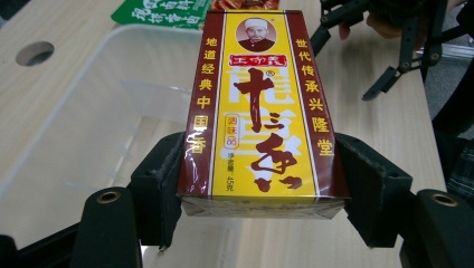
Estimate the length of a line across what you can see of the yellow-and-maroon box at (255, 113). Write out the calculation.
True span ≈ 5.2 cm
Edge pixels: (189, 113), (329, 113)
Apparent span = 329 - 189 = 140 px
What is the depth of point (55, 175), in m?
0.18
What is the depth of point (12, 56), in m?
0.34
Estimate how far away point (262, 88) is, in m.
0.10
